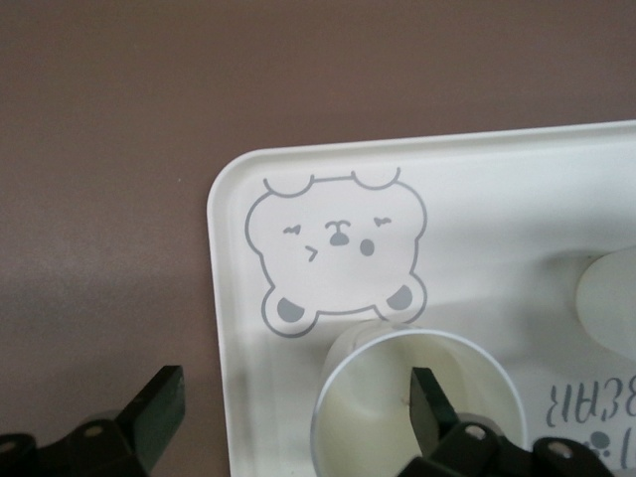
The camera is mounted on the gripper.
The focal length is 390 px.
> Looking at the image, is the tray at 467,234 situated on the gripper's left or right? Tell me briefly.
Right, I think.
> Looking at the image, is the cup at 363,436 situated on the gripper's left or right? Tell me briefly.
Right, I think.
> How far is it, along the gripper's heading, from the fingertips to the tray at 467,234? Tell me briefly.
6.6 centimetres more.
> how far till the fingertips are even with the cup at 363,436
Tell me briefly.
3.8 centimetres or so.
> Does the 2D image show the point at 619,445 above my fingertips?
No.
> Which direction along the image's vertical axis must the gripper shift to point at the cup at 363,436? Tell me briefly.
Direction: down.
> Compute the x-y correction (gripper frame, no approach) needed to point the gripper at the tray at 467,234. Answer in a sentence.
Move 9.6 centimetres to the right and 6.2 centimetres up.
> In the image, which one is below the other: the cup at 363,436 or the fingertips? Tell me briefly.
The cup at 363,436 appears below the fingertips in the image.
